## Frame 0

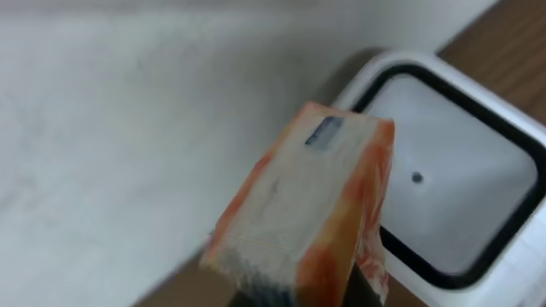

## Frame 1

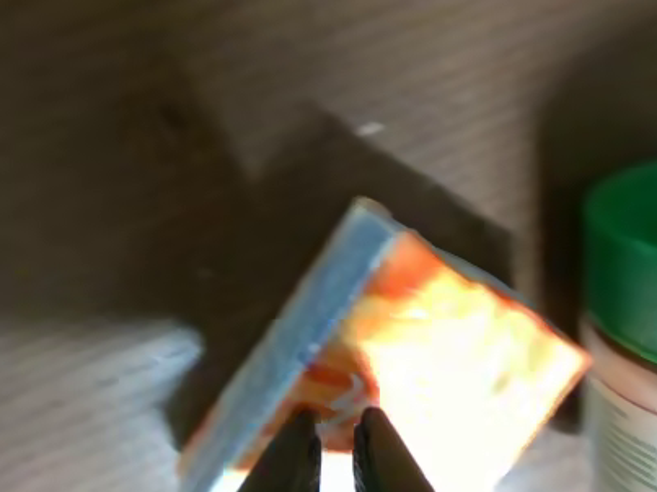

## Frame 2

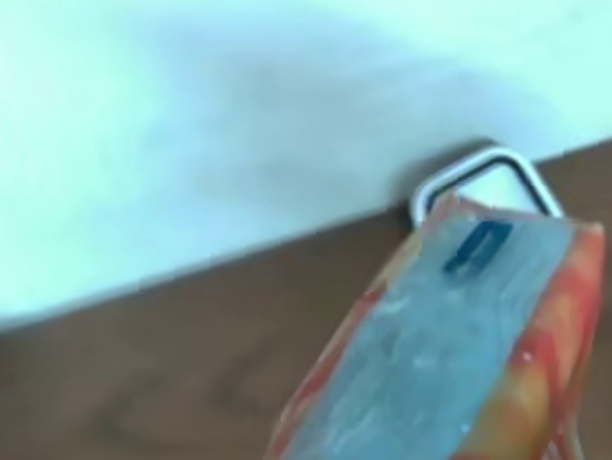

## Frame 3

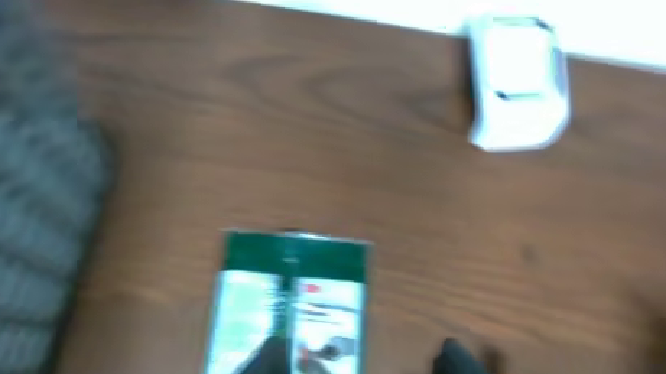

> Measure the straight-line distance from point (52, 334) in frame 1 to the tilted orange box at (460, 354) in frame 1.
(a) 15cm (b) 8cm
b
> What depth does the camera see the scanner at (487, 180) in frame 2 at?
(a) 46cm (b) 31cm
a
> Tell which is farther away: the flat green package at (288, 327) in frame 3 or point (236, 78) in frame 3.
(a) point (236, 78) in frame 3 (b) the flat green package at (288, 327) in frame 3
a
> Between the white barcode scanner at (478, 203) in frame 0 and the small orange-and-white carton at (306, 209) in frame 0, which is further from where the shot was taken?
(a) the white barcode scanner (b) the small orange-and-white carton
a
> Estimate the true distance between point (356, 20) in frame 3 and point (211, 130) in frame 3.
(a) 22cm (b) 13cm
a
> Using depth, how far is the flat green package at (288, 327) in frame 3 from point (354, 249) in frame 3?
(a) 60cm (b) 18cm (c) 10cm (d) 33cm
c
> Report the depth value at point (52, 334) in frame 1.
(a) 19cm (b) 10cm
b
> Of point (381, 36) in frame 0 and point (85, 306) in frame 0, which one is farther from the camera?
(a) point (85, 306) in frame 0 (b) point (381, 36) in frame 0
a
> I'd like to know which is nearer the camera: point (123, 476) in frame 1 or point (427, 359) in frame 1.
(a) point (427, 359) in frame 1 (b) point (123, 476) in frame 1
a
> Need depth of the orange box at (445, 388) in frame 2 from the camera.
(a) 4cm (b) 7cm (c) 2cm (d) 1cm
b
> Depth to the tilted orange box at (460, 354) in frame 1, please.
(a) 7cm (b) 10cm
b
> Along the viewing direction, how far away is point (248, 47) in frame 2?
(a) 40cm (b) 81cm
a
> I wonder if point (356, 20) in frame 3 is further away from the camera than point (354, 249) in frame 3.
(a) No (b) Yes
b
